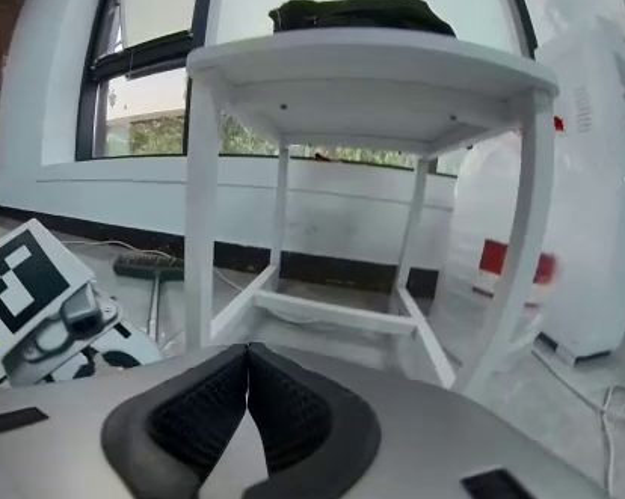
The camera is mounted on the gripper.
1. Is point [100, 137] more in the foreground than point [70, 171]? Yes or no?
No
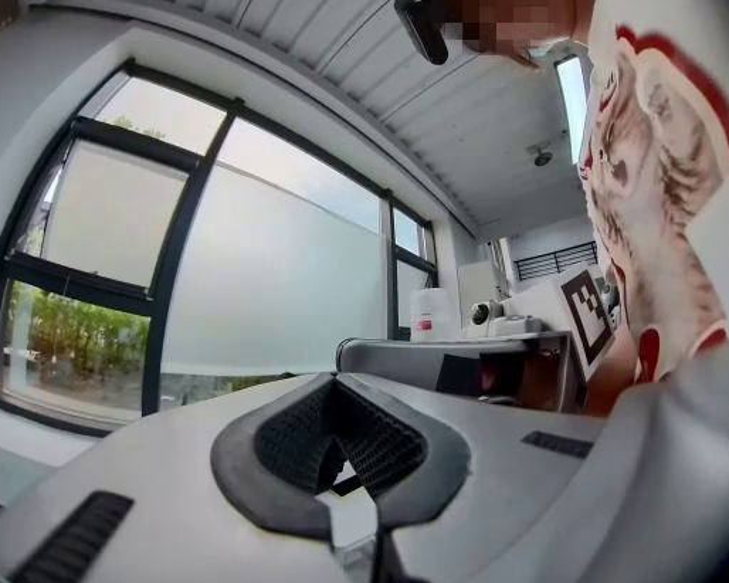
2. Is point [282, 190] more in the foreground than point [366, 210]? Yes or no?
Yes
